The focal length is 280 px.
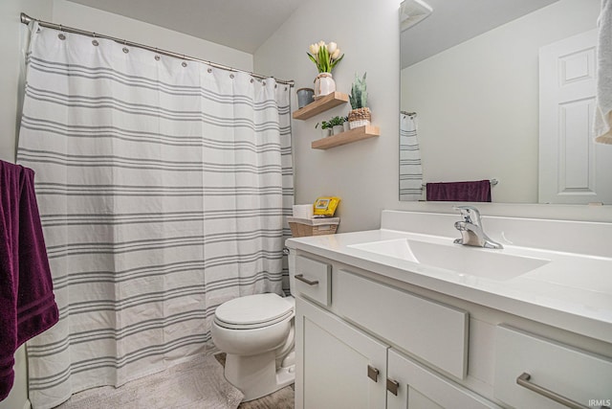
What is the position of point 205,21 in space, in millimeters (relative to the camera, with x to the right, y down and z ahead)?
(-815, -1475, 2227)

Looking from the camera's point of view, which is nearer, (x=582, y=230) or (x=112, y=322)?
(x=582, y=230)

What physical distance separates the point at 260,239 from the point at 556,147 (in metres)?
1.70

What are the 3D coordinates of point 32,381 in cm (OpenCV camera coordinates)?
(-135, 87, 136)

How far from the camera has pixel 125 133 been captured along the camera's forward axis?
160cm

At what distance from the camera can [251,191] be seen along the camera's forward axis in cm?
198

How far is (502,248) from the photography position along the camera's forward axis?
3.00ft

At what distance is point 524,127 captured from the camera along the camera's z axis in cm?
91

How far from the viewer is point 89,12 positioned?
6.70 feet

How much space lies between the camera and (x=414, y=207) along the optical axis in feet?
4.21

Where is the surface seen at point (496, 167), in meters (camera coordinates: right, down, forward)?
(0.69, -0.13, 0.99)

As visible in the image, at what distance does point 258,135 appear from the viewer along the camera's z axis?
2055mm

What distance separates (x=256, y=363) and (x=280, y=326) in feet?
0.85

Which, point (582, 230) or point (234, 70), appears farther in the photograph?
point (234, 70)

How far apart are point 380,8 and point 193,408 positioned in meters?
2.23

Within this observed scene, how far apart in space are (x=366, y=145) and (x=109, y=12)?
7.36 feet

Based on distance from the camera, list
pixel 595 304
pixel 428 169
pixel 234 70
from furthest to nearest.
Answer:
1. pixel 234 70
2. pixel 428 169
3. pixel 595 304

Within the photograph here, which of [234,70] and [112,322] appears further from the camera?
[234,70]

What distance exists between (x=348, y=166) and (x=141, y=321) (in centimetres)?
154

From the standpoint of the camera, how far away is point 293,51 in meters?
2.15

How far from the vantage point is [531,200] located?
912 millimetres

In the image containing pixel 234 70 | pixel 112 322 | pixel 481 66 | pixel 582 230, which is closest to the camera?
pixel 582 230

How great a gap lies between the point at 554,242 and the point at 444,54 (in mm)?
835
